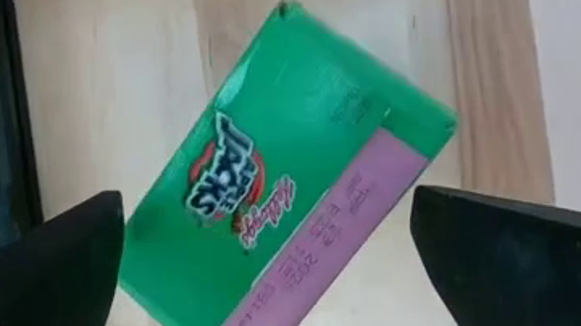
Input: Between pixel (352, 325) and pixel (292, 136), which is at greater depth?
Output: Pixel (352, 325)
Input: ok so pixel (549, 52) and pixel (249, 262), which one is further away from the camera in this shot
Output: Pixel (549, 52)
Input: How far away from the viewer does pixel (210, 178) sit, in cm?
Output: 11.1 centimeters
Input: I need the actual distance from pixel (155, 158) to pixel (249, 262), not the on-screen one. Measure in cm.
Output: 15.6 centimeters
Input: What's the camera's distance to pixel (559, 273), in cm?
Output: 7.4 centimeters
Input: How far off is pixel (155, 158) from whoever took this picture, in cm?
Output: 25.4 centimeters
